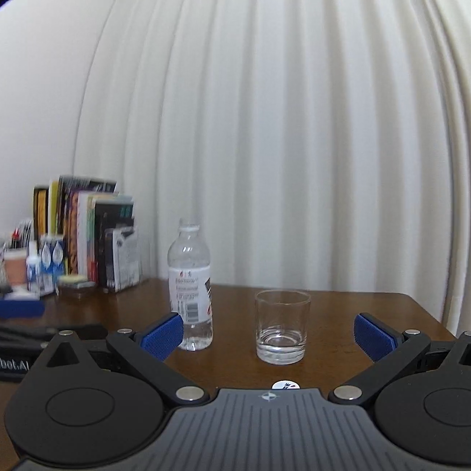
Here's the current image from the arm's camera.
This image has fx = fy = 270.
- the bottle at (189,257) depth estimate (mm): 337
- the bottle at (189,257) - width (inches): 2.2
